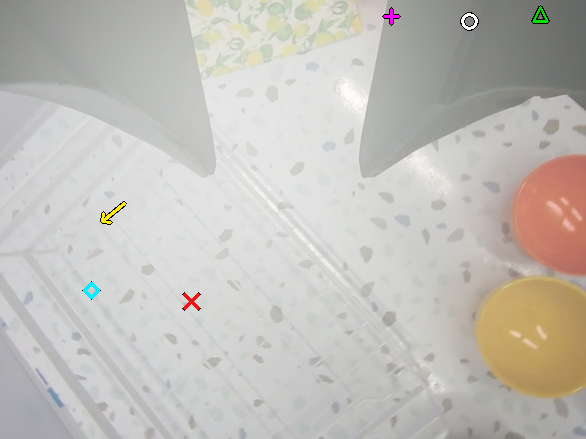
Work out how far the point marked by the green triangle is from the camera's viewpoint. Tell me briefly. Roughly 51 millimeters from the viewpoint.
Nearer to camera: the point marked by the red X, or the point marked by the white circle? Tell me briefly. Closer: the point marked by the white circle
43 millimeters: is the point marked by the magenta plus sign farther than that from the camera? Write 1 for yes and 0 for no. 1
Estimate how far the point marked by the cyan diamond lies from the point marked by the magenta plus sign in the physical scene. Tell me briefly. 491 millimeters
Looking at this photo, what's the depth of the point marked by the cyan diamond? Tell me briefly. The camera is 471 millimeters from the point marked by the cyan diamond.
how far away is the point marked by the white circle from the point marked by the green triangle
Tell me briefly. Looks like 18 millimeters.
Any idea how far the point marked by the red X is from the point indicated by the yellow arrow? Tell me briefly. Looks like 161 millimeters.
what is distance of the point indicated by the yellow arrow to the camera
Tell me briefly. About 473 millimeters from the camera.
